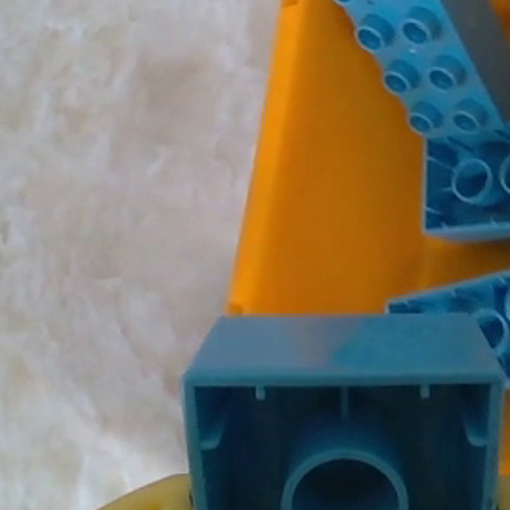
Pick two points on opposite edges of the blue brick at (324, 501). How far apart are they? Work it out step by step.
Physical size: about 3.0 cm
Endpoints: (193, 501), (493, 501)
Size in the image = 493 - 193 = 300 px
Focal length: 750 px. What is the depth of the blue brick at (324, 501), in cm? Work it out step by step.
Depth = focal length * physical size / size in the image = 750 * 3.0 / 300 = 7.5 cm
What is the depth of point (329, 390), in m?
0.084
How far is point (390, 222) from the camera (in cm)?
22.9
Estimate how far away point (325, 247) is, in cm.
21.0
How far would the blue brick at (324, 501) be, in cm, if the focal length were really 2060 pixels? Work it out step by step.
Depth = focal length * physical size / size in the image = 2060 * 3.0 / 300 = 20.6 cm
